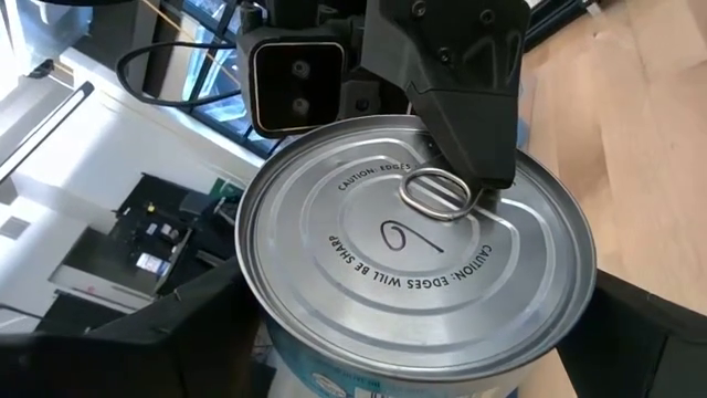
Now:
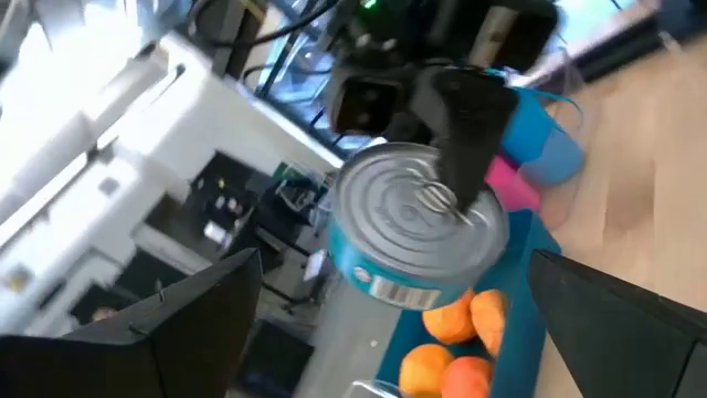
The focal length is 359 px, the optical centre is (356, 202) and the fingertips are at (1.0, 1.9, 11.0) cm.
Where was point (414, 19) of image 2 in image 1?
out of view
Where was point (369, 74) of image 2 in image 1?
[290, 35]
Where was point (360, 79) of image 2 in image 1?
[278, 42]
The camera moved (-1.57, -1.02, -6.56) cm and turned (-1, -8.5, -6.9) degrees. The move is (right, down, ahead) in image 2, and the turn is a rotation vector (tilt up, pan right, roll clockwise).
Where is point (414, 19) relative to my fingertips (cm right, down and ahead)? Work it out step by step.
Same point in image 1: out of view, so can't triangulate
Estimated depth ≈ 20.8 cm
Right of the camera = (x − centre x) × depth / focal length = (414 − 356) × 20.8 / 359 = 3.4 cm
Down from the camera = (y − centre y) × depth / focal length = (19 − 202) × 20.8 / 359 = -10.6 cm
Offset = (right, down, depth) − fingertips = (3.4, -10.6, 20.8) − (1.0, 1.9, 11.0) = (2.4, -12.5, 9.8) cm
If I closed now, would that point be between the fingertips? no
